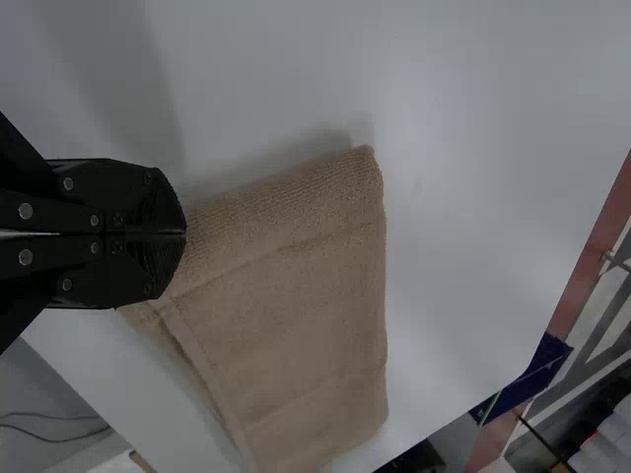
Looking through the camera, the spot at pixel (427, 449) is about 293.2 centimeters away.
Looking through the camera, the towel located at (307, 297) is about 29.2 centimeters away.
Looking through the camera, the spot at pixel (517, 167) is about 36.4 centimeters away.
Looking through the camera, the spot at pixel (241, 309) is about 26.9 centimeters away.
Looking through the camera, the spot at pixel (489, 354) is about 61.6 centimeters away.
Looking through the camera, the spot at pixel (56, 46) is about 16.0 centimeters away.
